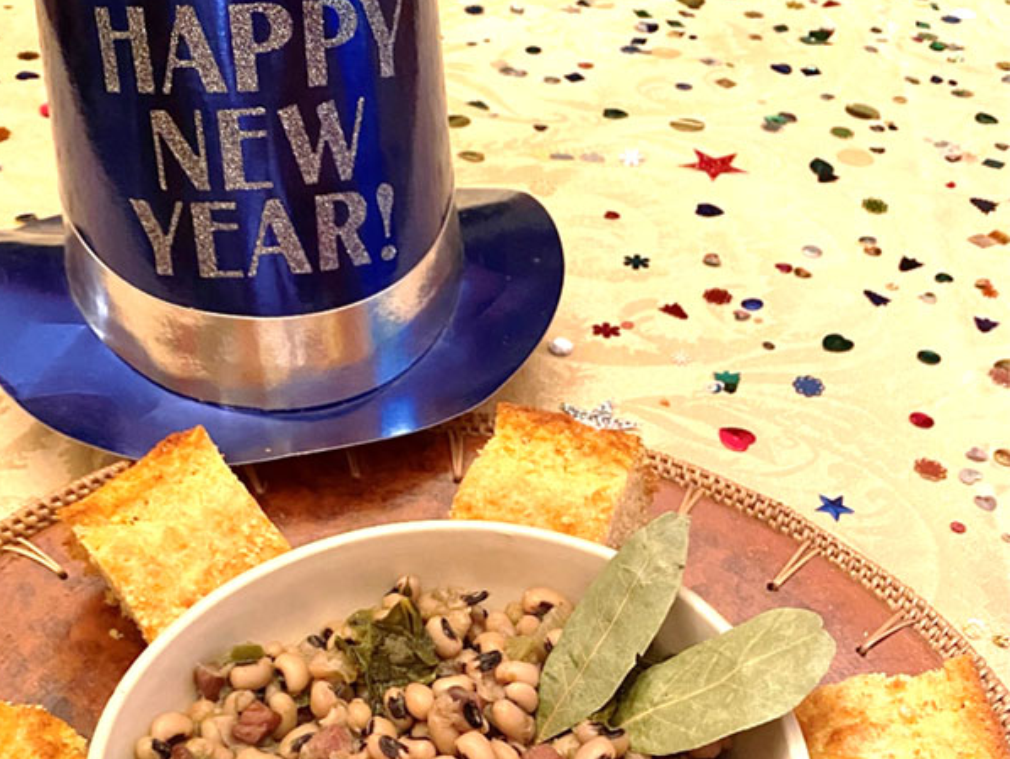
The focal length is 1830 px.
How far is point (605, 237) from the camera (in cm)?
81.8
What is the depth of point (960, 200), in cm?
84.4
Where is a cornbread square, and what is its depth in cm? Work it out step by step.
Pixel: (173, 529)
Edges: (95, 565), (249, 494)
Span in the image = √((249 - 95)² + (565 - 494)²) = 170 px
Physical span ≈ 5.0 cm
Depth = focal length × physical span / span in the image = 1830 × 5.0 / 170 = 53.8 cm
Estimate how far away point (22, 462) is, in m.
0.683
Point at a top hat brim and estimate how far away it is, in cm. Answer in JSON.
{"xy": [149, 413], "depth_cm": 62.4}
